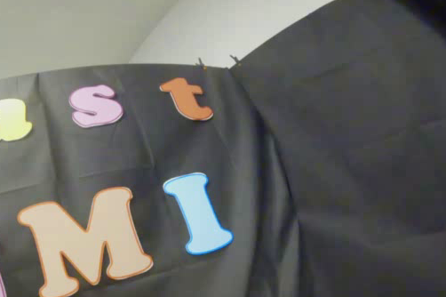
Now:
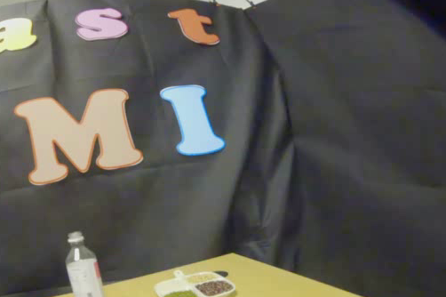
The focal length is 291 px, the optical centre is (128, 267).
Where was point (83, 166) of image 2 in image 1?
[93, 278]
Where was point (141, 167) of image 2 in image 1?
[152, 273]
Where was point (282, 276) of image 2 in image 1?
out of view
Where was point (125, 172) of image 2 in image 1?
[137, 279]
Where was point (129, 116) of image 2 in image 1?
[135, 218]
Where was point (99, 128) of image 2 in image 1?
[107, 235]
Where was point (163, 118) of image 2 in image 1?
[168, 215]
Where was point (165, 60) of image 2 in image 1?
[164, 146]
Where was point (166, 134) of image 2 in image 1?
[174, 233]
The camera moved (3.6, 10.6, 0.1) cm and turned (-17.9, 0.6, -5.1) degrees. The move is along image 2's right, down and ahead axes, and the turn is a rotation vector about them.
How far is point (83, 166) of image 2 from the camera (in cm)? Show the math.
Match in image 1: (93, 278)
Lens distortion: too large to triangulate
Depth by eye ≈ 84.6 cm
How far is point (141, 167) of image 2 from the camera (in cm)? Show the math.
Match in image 1: (152, 273)
Lens distortion: too large to triangulate
Depth by eye ≈ 88.6 cm
